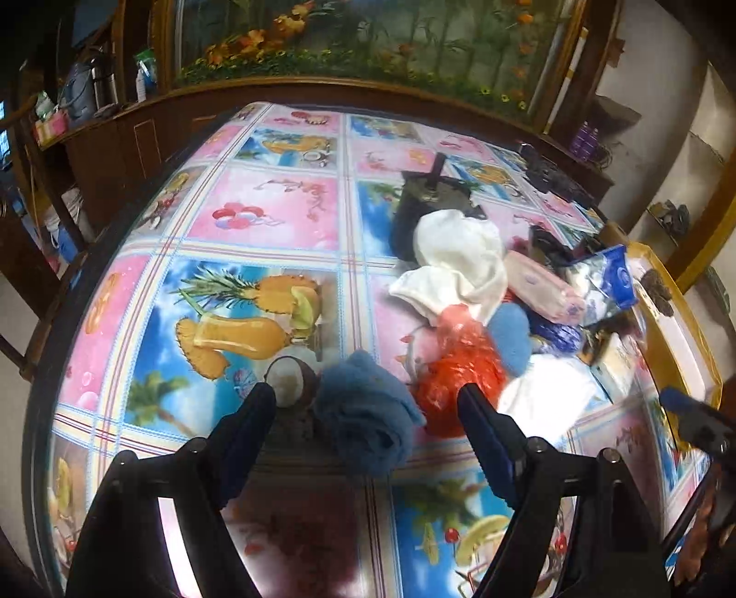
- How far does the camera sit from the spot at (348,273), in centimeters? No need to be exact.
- approximately 21 centimeters
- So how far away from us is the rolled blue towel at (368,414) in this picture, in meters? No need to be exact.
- approximately 0.11 meters
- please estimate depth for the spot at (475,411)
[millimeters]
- approximately 97 millimeters
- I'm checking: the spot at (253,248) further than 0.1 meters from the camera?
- yep
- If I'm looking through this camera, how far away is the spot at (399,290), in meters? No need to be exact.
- approximately 0.17 meters
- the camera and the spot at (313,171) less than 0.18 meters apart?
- nope
